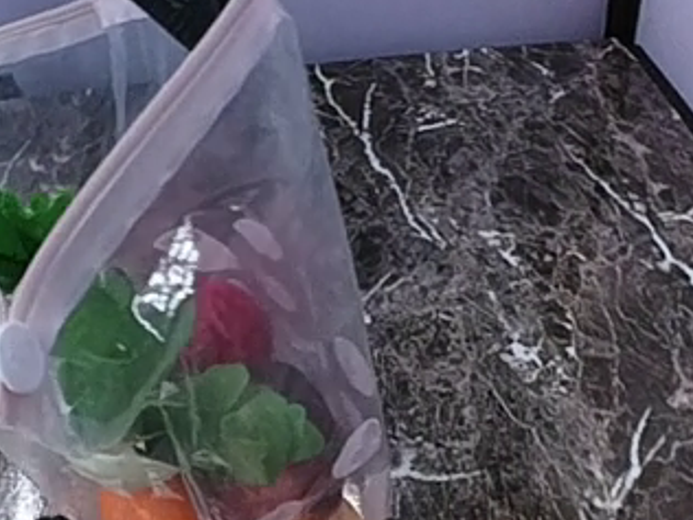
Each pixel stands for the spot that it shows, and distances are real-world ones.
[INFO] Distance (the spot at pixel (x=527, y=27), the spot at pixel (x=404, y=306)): 44.3 centimetres
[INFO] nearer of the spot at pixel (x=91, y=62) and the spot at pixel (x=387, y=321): the spot at pixel (x=91, y=62)
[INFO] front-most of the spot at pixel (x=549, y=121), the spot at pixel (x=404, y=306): the spot at pixel (x=404, y=306)
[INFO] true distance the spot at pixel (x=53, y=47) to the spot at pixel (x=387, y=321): 34.1 centimetres
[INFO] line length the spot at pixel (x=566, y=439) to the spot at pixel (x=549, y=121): 33.8 centimetres
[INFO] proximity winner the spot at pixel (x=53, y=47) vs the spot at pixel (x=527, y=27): the spot at pixel (x=53, y=47)
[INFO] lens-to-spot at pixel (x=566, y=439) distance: 45.4 centimetres
